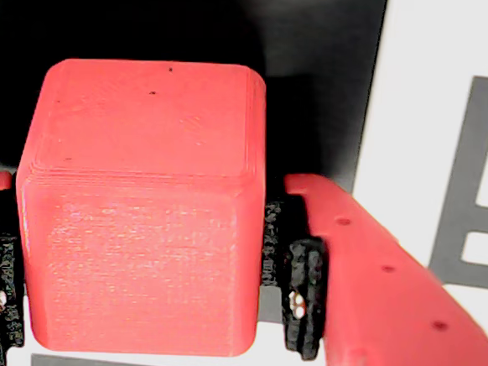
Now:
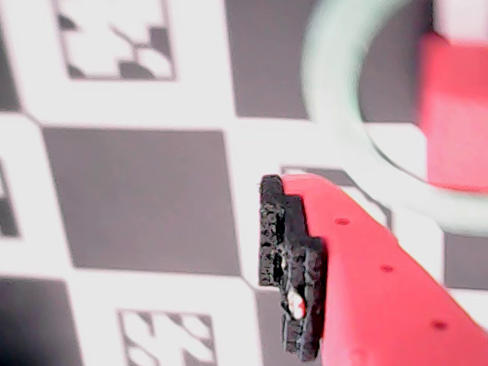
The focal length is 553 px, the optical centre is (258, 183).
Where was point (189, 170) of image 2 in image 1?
out of view
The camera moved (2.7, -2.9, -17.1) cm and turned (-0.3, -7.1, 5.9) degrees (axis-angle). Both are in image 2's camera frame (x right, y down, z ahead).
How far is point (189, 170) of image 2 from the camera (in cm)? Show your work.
In image 1: out of view, so can't triangulate
Depth ≈ 20.1 cm
